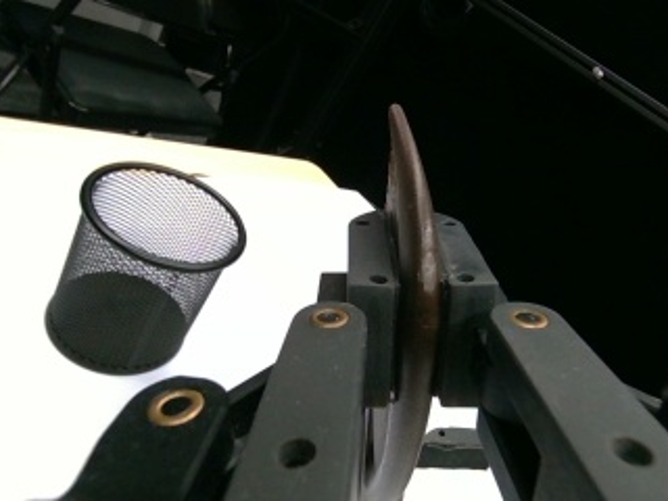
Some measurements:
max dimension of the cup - 12.7 centimeters
